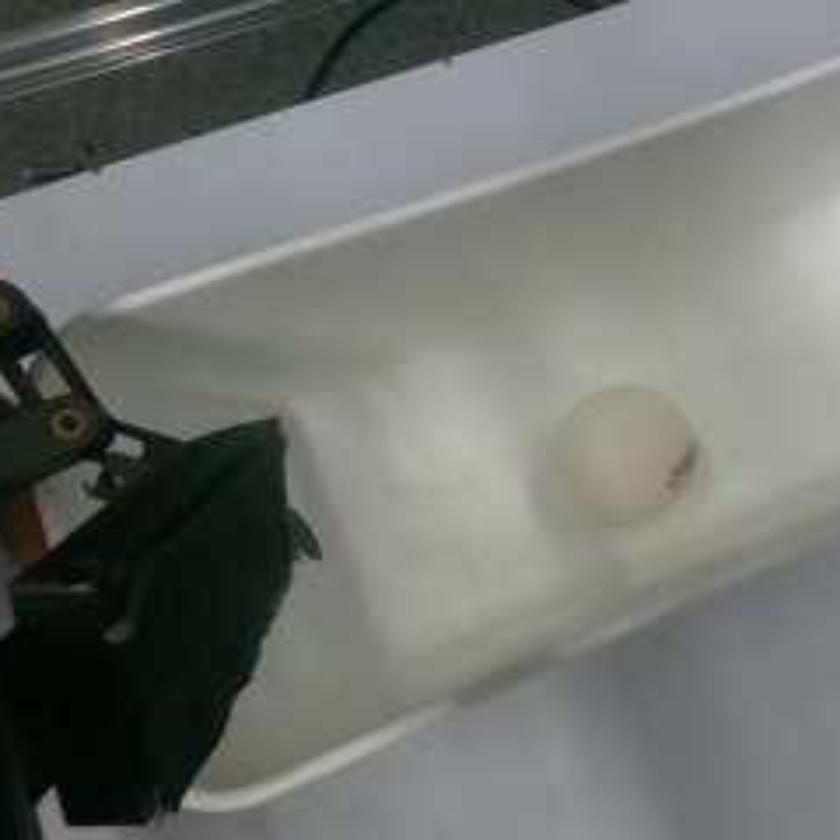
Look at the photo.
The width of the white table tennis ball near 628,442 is 4 cm.
